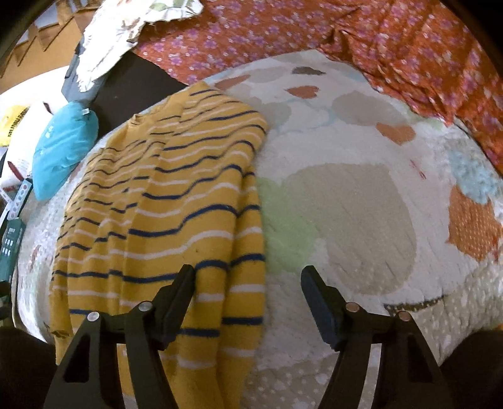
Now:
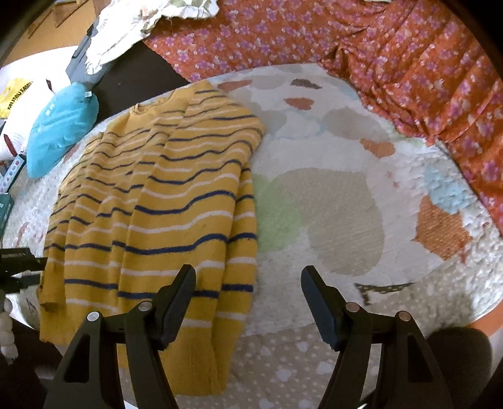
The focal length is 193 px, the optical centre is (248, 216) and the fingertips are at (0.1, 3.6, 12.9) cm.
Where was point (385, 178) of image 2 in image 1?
[409, 168]
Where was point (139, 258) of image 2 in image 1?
[137, 288]
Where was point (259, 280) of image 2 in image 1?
[271, 308]
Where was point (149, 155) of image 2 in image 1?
[143, 169]
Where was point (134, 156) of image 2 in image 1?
[131, 171]
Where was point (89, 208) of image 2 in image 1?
[88, 232]
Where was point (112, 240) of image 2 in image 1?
[110, 269]
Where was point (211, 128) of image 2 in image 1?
[208, 130]
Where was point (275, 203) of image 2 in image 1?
[285, 212]
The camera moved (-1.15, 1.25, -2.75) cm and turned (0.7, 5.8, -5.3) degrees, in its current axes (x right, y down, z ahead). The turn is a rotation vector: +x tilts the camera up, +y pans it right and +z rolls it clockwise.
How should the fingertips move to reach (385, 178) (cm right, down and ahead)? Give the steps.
In image 1: (409, 168)
Lens distortion: too large to triangulate
Estimated depth ≈ 17.6 cm
Right of the camera ≈ 15.6 cm
Down from the camera ≈ -4.3 cm
From the fingertips = (right, down, depth) − fingertips = (15.6, -4.3, 17.6) − (0.1, 3.6, 12.9) = (15.5, -7.9, 4.7) cm
Between the fingers? no
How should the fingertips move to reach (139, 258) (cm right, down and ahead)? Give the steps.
In image 1: (137, 288)
Lens distortion: too large to triangulate
Estimated depth ≈ 14.2 cm
Right of the camera ≈ -9.2 cm
Down from the camera ≈ 3.6 cm
From the fingertips = (right, down, depth) − fingertips = (-9.2, 3.6, 14.2) − (0.1, 3.6, 12.9) = (-9.3, 0.0, 1.3) cm
Between the fingers? no
